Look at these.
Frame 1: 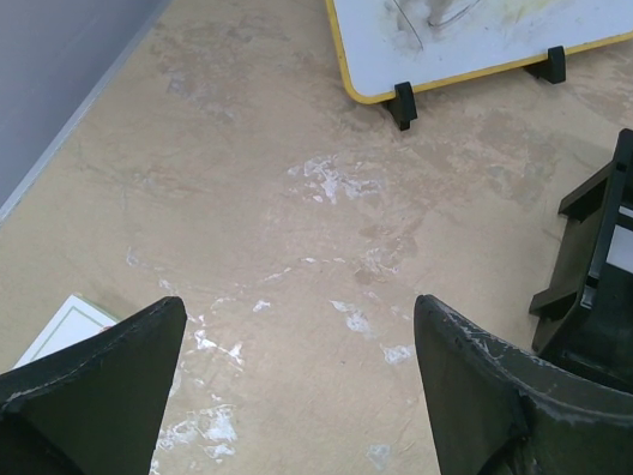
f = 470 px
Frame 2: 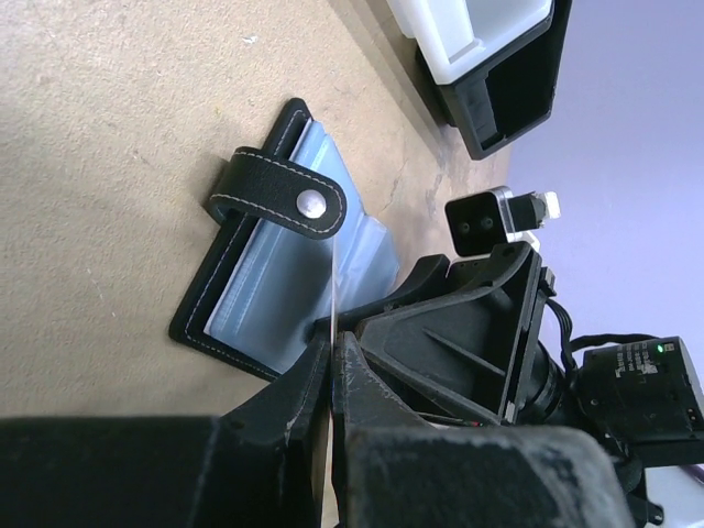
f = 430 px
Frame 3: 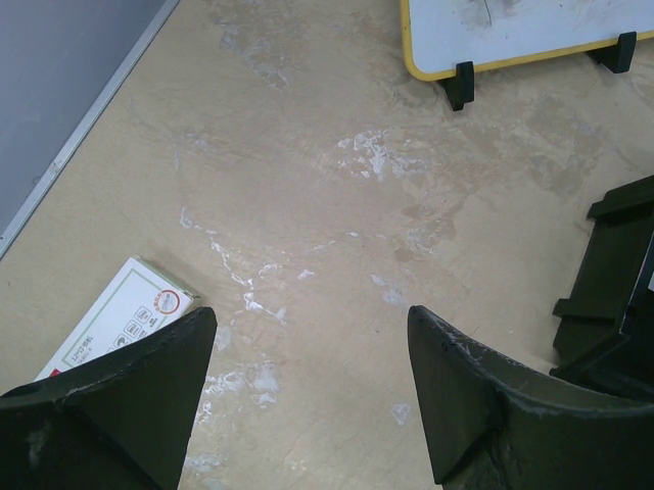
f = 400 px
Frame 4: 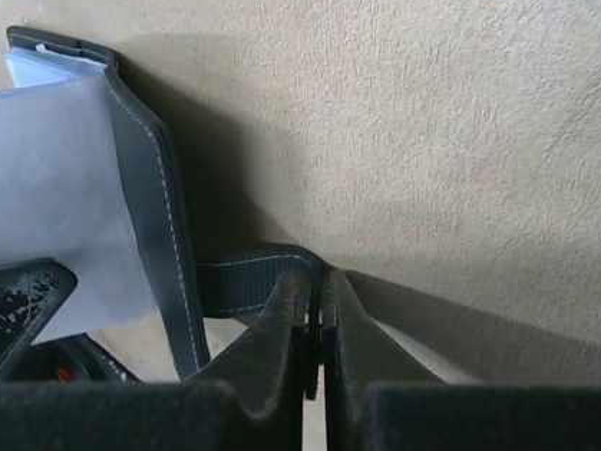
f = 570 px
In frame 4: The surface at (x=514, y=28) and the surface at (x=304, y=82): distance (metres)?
About 0.052 metres.

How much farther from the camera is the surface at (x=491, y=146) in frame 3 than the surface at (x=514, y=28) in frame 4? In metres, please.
0.261 metres.

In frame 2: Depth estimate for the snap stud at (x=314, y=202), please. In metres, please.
About 0.134 metres.

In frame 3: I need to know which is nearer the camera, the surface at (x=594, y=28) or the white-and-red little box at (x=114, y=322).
The white-and-red little box at (x=114, y=322).

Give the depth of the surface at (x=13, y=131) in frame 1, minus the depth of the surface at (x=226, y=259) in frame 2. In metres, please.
0.242 metres.

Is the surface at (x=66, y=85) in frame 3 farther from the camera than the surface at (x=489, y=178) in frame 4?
Yes.

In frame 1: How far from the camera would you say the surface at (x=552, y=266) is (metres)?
About 0.368 metres.

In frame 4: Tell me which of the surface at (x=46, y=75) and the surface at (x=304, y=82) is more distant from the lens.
The surface at (x=46, y=75).

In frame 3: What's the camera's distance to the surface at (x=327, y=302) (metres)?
About 0.323 metres.

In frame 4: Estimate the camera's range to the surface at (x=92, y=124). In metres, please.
About 0.173 metres.

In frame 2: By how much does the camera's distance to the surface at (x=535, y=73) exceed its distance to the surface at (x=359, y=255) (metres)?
About 0.109 metres.

